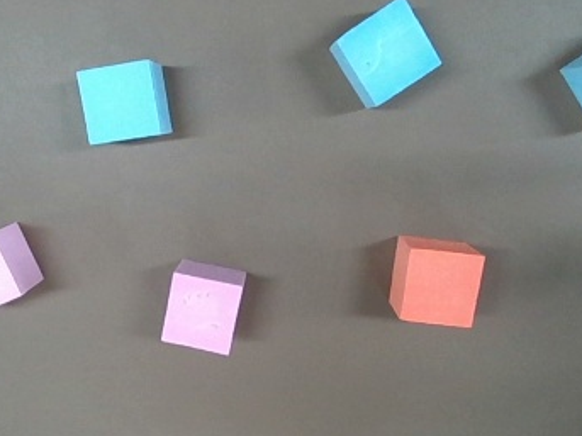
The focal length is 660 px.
If this photo were rotated a quarter turn clockwise, which part would the orange block seen at x=435, y=272 end up in, top or bottom?
bottom
Should a centred tool travel towards or away from the left side of the frame to grab the orange block seen at x=435, y=272?
away from
